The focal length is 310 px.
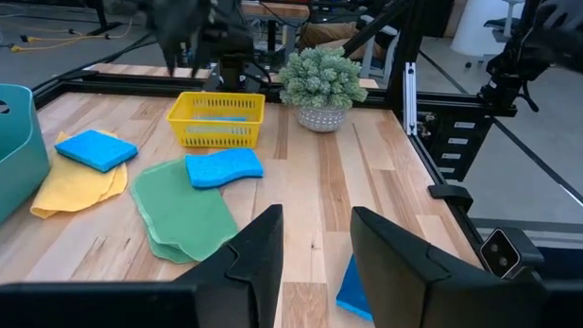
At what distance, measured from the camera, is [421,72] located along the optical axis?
11.523 feet

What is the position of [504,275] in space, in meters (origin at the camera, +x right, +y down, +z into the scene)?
(0.224, 0.117, 0.316)

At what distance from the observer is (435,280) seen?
0.06 metres

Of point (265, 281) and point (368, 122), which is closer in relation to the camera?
point (265, 281)

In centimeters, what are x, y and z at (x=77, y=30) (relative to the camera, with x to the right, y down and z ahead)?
(-280.4, -174.2, 399.5)

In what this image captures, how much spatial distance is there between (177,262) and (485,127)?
709mm

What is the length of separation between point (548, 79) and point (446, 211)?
4445 mm

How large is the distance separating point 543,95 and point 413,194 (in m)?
3.81

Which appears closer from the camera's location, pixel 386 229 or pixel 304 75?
pixel 386 229

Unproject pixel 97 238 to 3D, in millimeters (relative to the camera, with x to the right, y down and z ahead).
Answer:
(-225, 87, 352)

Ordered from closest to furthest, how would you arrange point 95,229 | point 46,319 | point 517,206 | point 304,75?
1. point 46,319
2. point 95,229
3. point 304,75
4. point 517,206

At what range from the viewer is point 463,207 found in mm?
437

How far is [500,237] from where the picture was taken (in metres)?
0.33

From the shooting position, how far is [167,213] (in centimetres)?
39.0

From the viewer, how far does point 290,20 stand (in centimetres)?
173.9

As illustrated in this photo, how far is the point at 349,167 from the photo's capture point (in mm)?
500

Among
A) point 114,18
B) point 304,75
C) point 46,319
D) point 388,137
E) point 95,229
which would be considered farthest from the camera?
point 114,18

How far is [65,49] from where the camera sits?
11.417ft

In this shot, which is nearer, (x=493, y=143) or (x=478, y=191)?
(x=478, y=191)

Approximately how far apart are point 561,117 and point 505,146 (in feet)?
3.46

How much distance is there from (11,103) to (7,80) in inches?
126.84

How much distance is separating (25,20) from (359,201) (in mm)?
5852

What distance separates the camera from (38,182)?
40.6cm
